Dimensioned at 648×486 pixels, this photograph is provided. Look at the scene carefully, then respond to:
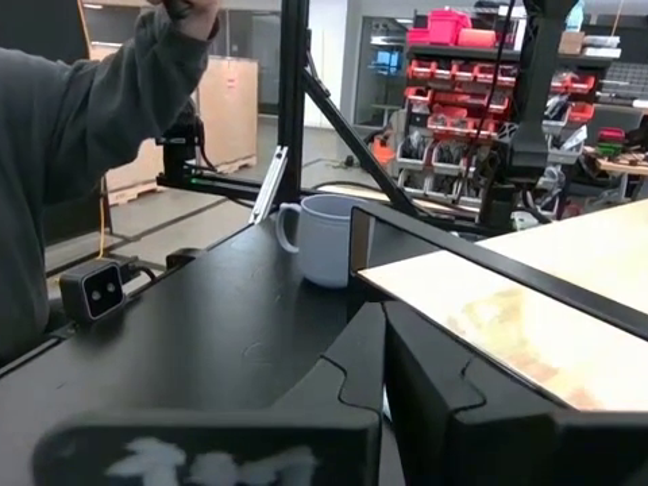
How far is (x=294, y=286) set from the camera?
502mm

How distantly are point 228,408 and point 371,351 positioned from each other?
0.28 meters

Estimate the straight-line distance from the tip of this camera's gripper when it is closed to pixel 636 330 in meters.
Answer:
0.07

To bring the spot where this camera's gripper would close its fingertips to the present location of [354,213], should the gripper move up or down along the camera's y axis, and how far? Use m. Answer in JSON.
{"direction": "up", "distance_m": 0.032}

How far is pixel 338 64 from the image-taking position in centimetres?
482.2

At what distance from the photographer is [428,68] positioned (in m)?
2.11

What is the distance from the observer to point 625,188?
2.41 m

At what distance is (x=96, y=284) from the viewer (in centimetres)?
40.6

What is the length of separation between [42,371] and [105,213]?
2620 millimetres

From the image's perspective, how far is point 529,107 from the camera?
2.035 feet

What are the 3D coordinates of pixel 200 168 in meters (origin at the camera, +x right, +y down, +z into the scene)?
(-0.242, -0.147, 0.867)

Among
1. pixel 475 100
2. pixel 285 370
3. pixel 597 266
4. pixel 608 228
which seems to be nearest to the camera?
pixel 597 266

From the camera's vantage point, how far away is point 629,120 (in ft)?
8.05

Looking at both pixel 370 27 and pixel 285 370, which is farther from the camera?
pixel 370 27

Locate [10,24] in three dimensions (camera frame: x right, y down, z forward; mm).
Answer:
(-1253, -870, 1768)

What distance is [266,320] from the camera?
43.3 cm

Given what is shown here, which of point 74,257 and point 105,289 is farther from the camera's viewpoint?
point 74,257

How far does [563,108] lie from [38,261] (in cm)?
213.4

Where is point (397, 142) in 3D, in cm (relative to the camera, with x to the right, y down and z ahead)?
(40.4, -54.9, 237.5)

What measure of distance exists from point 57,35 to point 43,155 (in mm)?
1944

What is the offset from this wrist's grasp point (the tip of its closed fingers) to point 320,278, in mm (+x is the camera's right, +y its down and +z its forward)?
(-17, 21, 382)

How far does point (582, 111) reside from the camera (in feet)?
6.44

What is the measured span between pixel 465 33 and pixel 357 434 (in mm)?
2335

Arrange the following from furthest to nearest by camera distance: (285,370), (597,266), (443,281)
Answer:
1. (285,370)
2. (597,266)
3. (443,281)

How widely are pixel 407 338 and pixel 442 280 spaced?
0.440ft

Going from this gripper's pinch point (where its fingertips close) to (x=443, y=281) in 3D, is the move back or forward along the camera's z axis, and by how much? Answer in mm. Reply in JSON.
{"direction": "forward", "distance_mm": 98}

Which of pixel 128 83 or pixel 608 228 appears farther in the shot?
pixel 128 83
